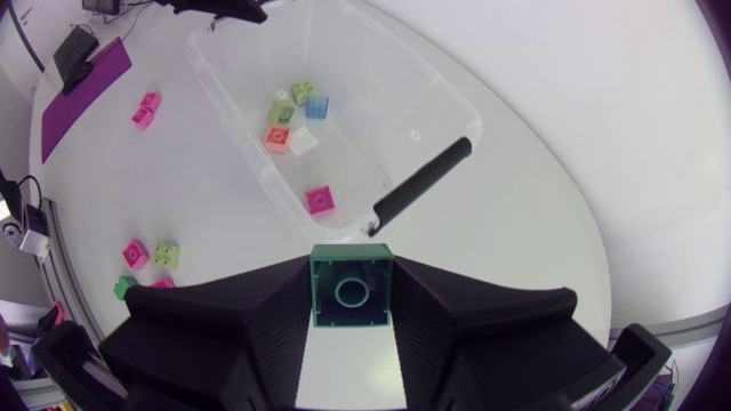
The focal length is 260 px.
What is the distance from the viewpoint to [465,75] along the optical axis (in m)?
0.501

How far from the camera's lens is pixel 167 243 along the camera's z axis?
0.287m

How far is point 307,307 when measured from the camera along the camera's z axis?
0.088m

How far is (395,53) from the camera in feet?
0.802

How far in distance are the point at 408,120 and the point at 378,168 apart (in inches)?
4.37

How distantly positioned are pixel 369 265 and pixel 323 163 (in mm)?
284

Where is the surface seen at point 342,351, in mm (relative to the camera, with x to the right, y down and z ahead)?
(-17, 201, 285)

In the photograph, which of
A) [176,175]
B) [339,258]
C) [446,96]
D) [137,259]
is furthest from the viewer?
[176,175]

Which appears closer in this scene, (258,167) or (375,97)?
(258,167)

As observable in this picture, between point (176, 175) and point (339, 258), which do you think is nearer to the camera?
point (339, 258)

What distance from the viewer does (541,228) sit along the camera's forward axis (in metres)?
0.401

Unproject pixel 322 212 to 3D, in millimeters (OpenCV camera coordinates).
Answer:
(-40, 25, 320)

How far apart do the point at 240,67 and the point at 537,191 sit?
1.843ft

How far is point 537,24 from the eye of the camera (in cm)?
32.3

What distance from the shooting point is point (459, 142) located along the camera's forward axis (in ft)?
0.638

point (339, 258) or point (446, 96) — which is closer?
point (339, 258)

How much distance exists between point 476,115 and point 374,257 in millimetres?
187

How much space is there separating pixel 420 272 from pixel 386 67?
25.2 centimetres

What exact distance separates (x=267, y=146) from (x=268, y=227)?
0.114 metres

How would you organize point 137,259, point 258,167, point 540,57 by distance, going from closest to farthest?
point 258,167
point 137,259
point 540,57

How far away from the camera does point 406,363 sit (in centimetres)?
7.1

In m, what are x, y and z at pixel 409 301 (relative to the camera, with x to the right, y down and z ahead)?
(0.016, 0.033, 0.071)

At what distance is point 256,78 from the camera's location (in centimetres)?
33.9
